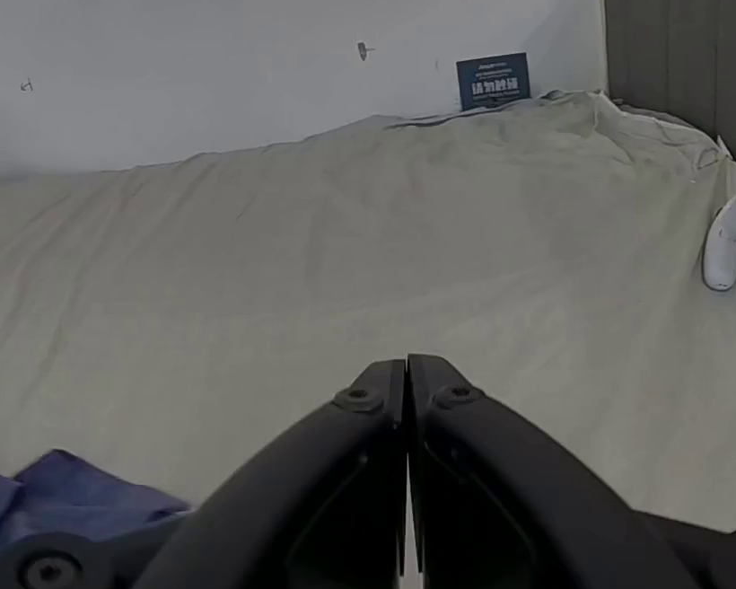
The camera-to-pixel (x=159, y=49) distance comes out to 111.4 cm.
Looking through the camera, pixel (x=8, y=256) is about 80.2 cm away.
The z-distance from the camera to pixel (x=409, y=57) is 110.8 cm.
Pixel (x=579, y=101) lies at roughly 98.7 cm from the camera.
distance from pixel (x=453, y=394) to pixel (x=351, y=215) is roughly 65.8 cm
